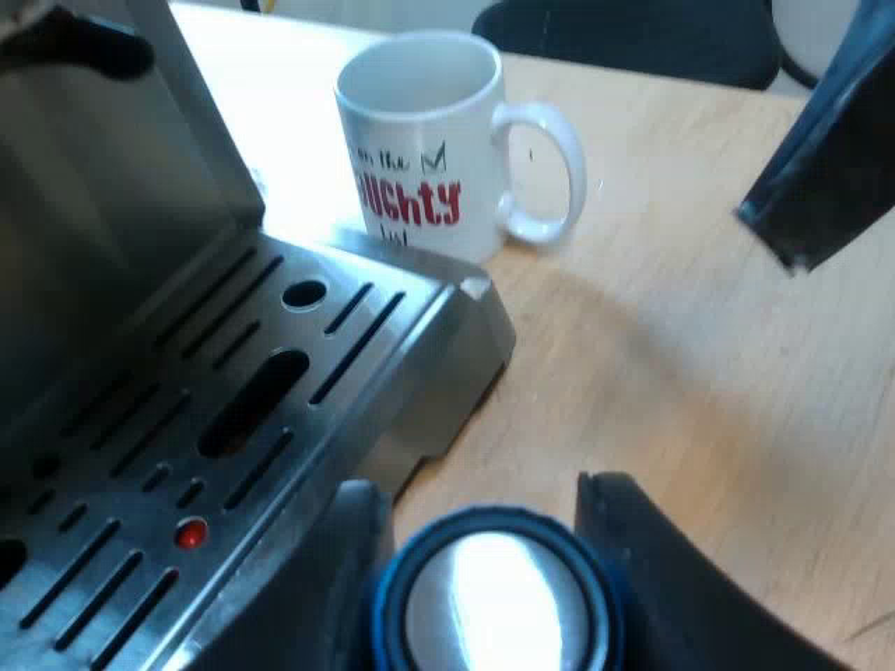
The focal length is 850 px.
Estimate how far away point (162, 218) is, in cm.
35.7
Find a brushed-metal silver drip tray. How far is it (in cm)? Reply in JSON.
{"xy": [448, 330], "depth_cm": 33.8}
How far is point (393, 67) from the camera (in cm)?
43.4
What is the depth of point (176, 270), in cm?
37.0
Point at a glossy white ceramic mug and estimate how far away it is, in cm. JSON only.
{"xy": [420, 140], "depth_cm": 38.2}
